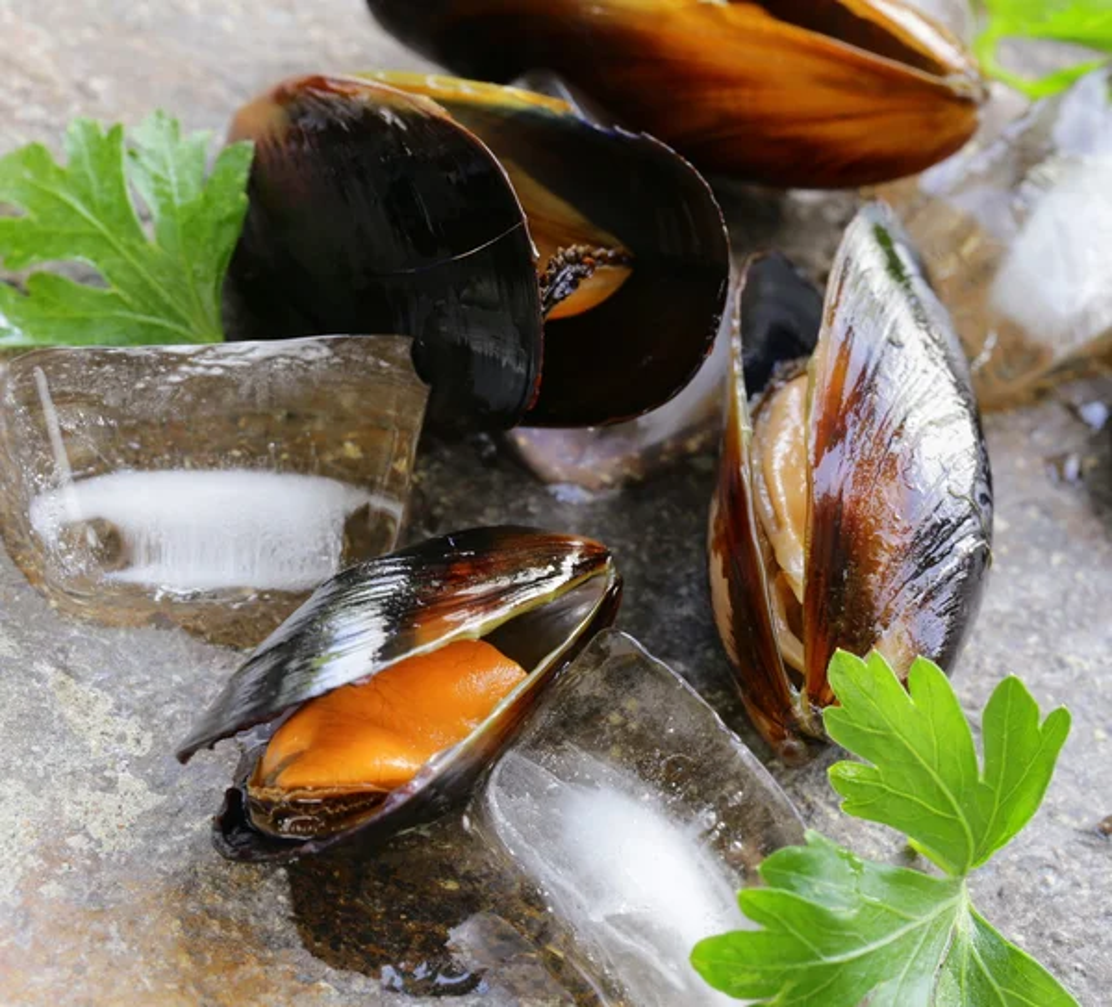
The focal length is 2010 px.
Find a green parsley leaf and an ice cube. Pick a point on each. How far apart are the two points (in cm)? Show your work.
Green parsley leaf: pixel (940, 759), depth ≈ 19.1 cm
Ice cube: pixel (208, 525), depth ≈ 21.8 cm
Difference in the image plane ≈ 7.7 cm
Depth difference = 21.8 − 19.1 = 2.7 cm
Straight-line distance = √(difference in the image plane² + depth difference²) = √(7.7² + 2.7²) = 8.2 cm
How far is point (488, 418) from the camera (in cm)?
22.5
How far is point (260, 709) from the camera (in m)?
0.187
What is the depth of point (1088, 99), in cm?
27.8
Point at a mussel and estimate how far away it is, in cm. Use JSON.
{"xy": [844, 483], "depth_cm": 20.9}
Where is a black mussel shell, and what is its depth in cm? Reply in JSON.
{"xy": [482, 305], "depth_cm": 21.4}
